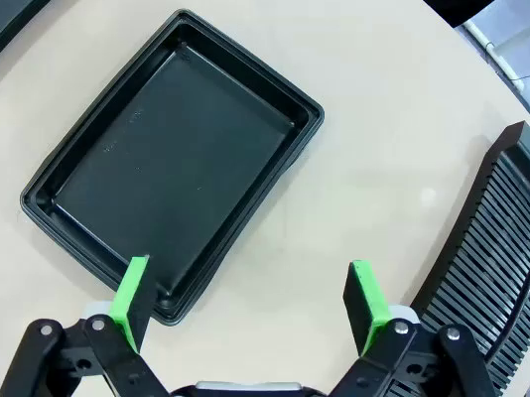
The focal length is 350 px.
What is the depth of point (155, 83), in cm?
26.7
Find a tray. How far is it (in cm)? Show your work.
Pixel: (164, 169)
Endpoints: (92, 105), (247, 219)
Apparent size = sqrt((247 - 92)^2 + (219 - 105)^2) = 192 px
True size: about 13.4 cm
Depth = focal length * true size / apparent size = 350 * 13.4 / 192 = 24.4 cm
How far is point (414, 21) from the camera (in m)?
0.32
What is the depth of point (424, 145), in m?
0.30
